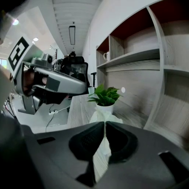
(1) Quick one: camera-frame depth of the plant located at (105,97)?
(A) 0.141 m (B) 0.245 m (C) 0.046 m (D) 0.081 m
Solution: B
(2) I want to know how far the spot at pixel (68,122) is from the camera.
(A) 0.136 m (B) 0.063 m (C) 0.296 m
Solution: C
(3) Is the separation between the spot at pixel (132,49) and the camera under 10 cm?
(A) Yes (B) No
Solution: B
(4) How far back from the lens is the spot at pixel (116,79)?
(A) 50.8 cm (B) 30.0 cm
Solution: A
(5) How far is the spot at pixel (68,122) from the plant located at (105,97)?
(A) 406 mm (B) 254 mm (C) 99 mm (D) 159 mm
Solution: B
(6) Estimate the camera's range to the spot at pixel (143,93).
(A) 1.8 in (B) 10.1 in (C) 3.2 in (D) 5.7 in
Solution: B
